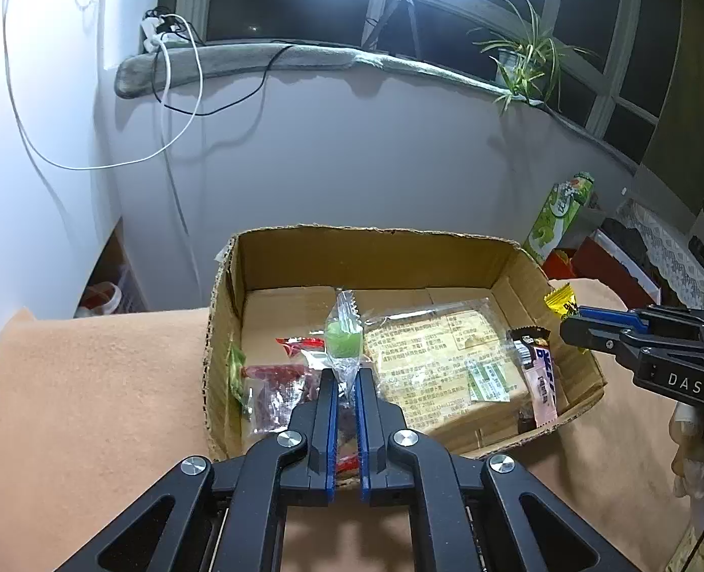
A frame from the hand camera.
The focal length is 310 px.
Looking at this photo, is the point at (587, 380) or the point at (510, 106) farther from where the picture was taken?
the point at (510, 106)
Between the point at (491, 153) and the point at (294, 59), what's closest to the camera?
the point at (294, 59)
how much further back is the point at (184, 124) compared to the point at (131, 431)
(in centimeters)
29.4 centimetres
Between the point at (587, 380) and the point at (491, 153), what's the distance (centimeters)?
61.5 centimetres
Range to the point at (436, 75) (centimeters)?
48.3 centimetres
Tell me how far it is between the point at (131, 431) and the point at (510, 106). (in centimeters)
82.0 centimetres
